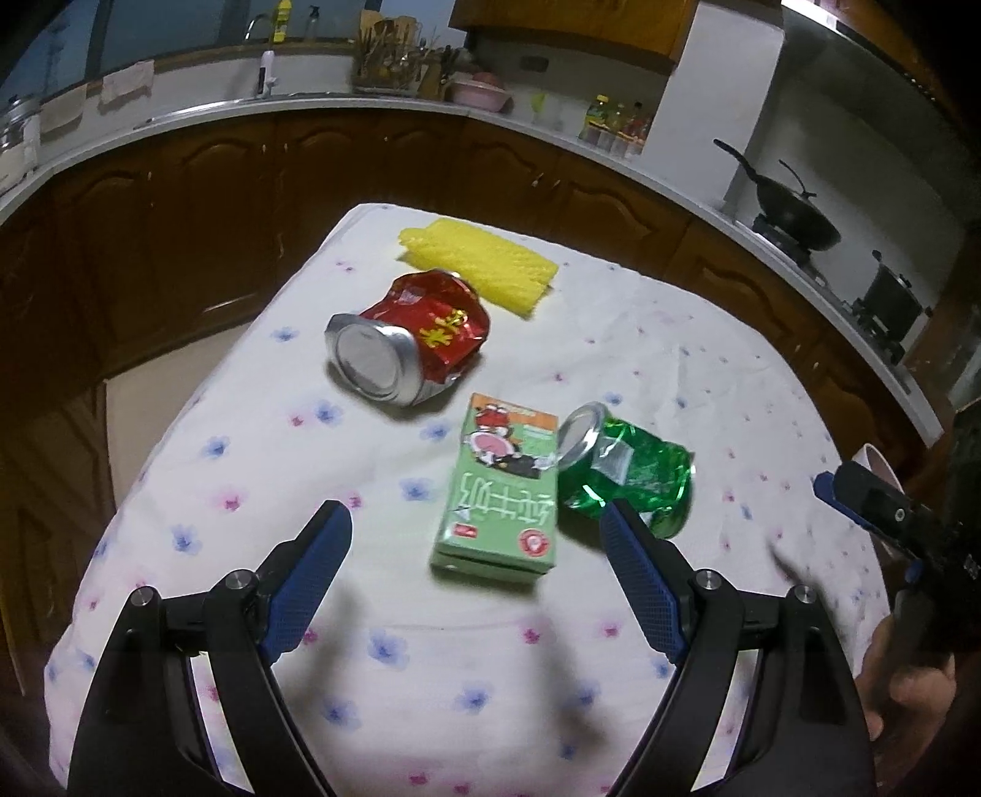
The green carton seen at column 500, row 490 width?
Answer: The green carton seen at column 500, row 490: about 4.8 cm.
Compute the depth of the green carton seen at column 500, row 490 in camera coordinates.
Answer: 16.1 cm from the camera.
